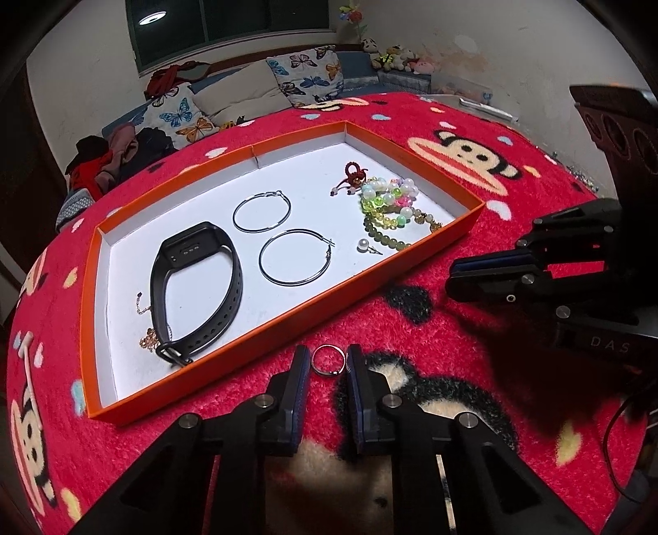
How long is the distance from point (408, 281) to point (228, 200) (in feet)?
0.56

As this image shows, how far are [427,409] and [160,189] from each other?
0.28m

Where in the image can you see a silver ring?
[328, 365]

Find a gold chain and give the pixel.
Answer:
[148, 340]

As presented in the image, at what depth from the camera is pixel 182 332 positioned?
0.14m

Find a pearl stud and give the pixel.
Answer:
[364,246]

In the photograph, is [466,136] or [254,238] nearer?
[254,238]

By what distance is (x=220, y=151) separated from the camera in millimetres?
286

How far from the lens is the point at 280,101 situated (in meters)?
1.36

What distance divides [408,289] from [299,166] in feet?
0.56

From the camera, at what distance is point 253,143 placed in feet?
0.96

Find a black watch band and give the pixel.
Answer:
(193, 284)

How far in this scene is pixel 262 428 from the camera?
2.79 inches

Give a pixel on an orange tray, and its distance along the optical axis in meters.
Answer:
[288, 317], 0.114 meters

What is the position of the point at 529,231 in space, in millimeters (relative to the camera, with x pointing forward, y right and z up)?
(192, 202, 56)

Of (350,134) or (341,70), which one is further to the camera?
(341,70)

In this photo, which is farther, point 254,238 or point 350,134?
point 350,134

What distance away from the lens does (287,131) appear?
306 mm

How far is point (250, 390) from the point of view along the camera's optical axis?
0.12 metres

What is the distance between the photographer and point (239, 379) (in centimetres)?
12.5

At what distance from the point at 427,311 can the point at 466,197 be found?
106mm

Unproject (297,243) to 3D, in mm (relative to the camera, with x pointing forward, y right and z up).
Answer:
(177, -23, 30)
